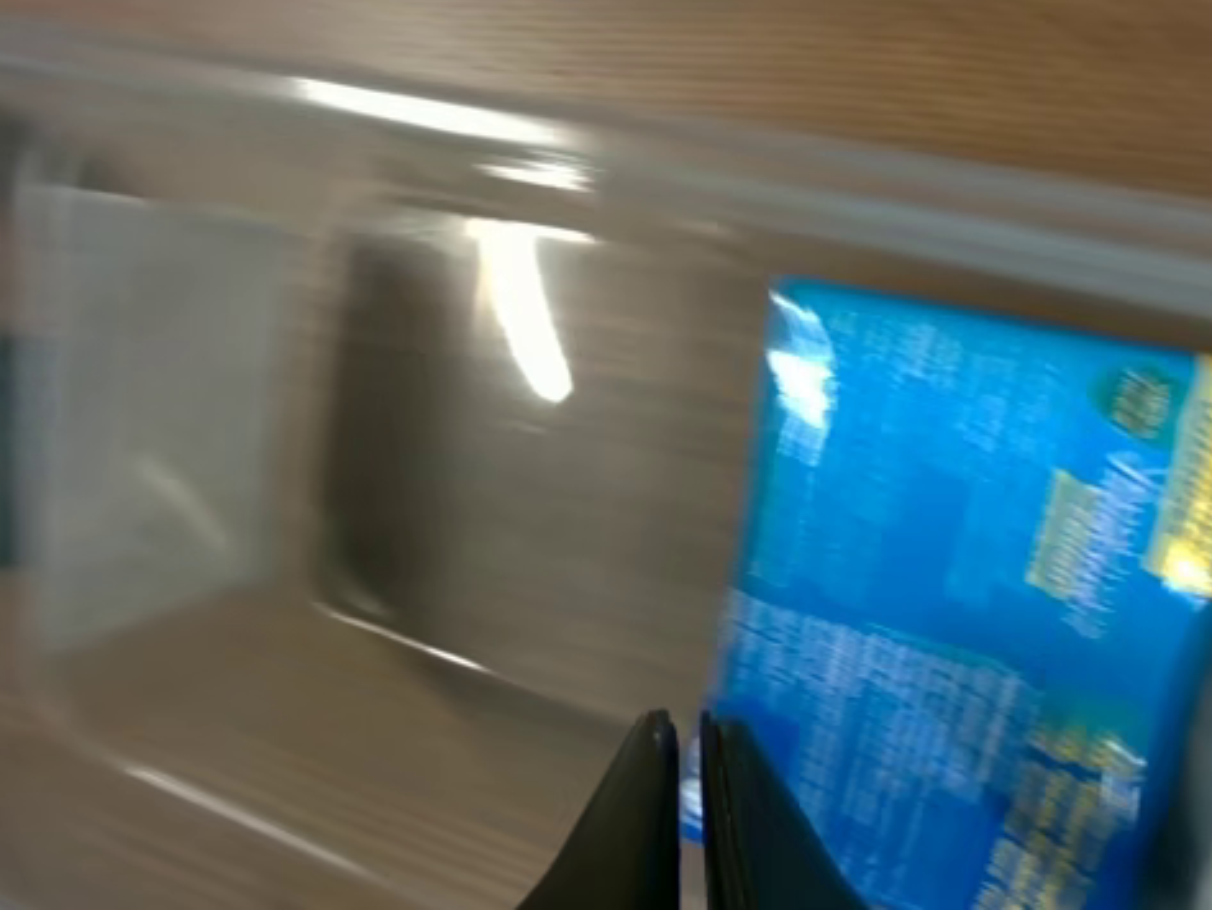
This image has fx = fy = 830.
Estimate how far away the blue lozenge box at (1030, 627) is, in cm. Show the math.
Real span: about 7.7 cm
Edge pixels: (736, 572), (1204, 660)
Span in pixels = sqrt((1204 - 736)^2 + (660 - 572)^2) = 476 px
Distance from the camera = focal length * real span / span in pixels = 830 * 7.7 / 476 = 13.4 cm
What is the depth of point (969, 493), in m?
0.138
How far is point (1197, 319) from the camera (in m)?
0.157
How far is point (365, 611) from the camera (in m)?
0.220
